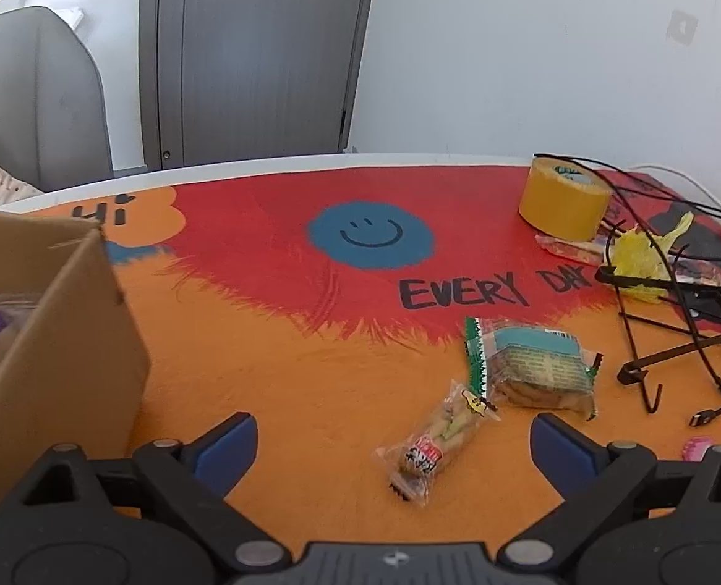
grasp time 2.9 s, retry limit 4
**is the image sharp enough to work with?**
It's a bit soft and grainy, but the main objects are still clear.

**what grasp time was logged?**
2.9 s

**What depth does the camera see the red label at (434, 451) at?**
186 millimeters.

**Is the yellow tape roll at (564, 198) less than 200 millimeters away from where the picture was taken? (Y/N)**
N.

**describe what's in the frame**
A gripper is over a brightly painted table with two wrapped snacks, a cardboard box, a roll of yellow tape and some black cables.

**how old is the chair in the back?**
can't tell from a photo

